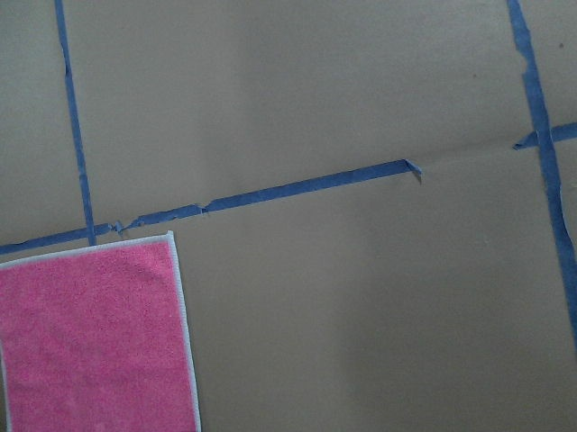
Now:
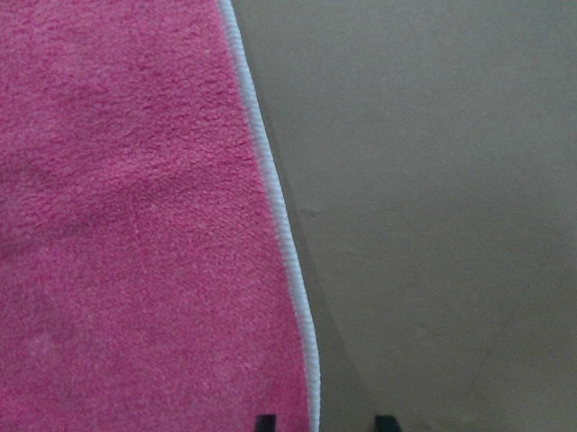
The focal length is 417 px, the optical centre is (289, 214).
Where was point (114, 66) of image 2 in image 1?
[133, 312]
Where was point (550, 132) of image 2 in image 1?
[309, 388]
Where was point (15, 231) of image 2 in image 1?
[92, 377]
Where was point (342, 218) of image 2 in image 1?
[220, 404]
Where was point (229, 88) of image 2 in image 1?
[178, 335]
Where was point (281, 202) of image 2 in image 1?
[195, 392]
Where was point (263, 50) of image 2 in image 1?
[194, 319]
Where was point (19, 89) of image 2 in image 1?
[95, 312]
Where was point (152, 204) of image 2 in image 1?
[145, 379]
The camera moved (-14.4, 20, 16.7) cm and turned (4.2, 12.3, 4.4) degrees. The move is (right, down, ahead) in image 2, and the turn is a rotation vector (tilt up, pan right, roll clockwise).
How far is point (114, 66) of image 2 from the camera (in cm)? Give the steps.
In image 1: (133, 312)
Lens distortion: small
Without the rotation = (133, 312) rotated by (-4.2, -12.3, -4.4) degrees = (26, 375)
Parallax in y = 375 - 66 = 309 px
Pixels from centre = 375 - 214 = 161 px
Depth = (focal length * move down - pixels from centre * move ahead) / parallax = (417 * 20 - 161 * 16.7) / 309 = (8340 - 2688.7) / 309 = 5651.3 / 309 = 18.3 cm
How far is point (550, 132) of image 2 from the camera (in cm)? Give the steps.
In image 1: (309, 388)
Lens distortion: small
Without the rotation = (309, 388) rotated by (-4.2, -12.3, -4.4) degrees = (233, 428)
Parallax in x = 233 - 550 = -317 px
Pixels from centre = 233 - 289 = -56 px
Depth = (focal length * move right - pixels from centre * move ahead) / parallax = (417 * (-14.4) - (-56) * 16.7) / (-317) = (-6004.8 - (-935.2)) / (-317) = -5069.6 / (-317) = 16.0 cm
